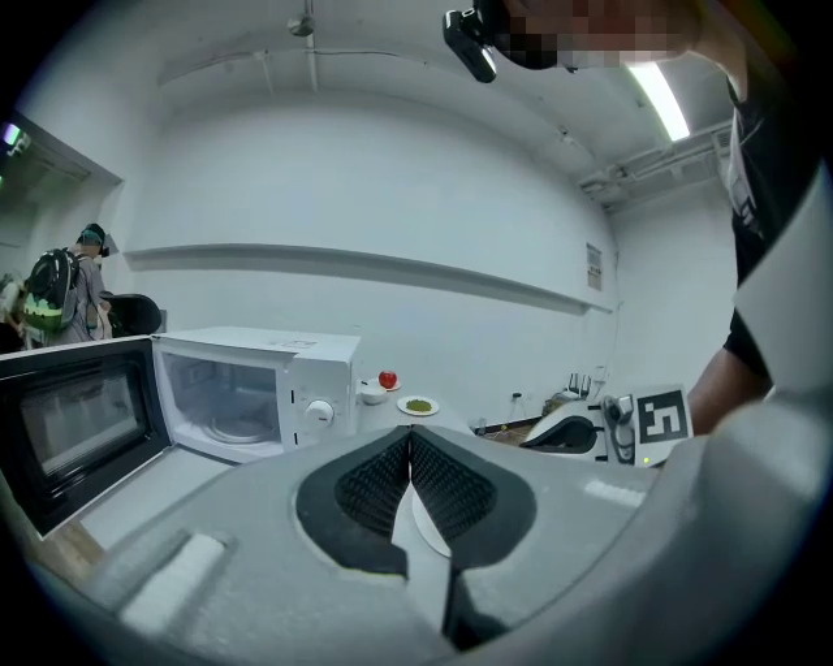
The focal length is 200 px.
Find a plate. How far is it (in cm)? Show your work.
Pixel: (404, 401)
Opposite edges: (397, 405), (439, 405)
Span in the image = 439 - 397 = 42 px
True span ≈ 15.5 cm
Depth = focal length · true span / span in the image = 200 · 15.5 / 42 = 73.8 cm
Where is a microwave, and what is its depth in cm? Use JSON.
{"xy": [267, 377], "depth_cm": 51.1}
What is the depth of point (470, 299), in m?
1.57
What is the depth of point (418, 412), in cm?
64.2
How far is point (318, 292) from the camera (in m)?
1.31
